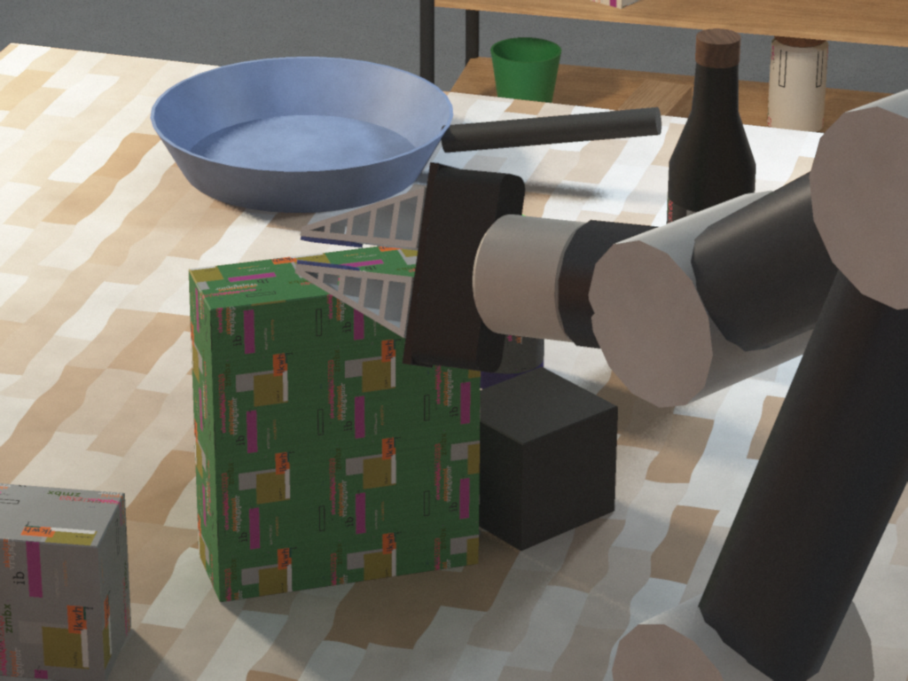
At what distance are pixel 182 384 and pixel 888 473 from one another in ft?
2.830

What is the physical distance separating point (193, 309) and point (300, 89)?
0.745m

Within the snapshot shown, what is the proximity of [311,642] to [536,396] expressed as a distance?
0.228 meters

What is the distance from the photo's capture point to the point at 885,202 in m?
1.203

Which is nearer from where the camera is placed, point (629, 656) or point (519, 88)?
point (629, 656)

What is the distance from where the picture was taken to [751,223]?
4.457ft

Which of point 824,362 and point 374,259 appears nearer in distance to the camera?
point 824,362

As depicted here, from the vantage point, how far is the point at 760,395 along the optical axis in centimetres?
206.8

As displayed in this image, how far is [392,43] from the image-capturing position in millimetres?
4846

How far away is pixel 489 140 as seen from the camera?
236.3cm

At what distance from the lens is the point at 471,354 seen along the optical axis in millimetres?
1525

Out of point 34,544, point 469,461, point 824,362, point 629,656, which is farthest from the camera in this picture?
point 469,461

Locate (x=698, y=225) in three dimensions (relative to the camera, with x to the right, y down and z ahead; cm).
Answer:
(11.6, -5.5, 144.7)

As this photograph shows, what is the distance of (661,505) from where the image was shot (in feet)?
6.333

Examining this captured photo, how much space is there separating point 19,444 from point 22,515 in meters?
0.273

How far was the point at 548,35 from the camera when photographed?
16.006ft

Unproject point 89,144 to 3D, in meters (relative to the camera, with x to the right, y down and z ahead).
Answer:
(-0.295, -0.158, 2.454)
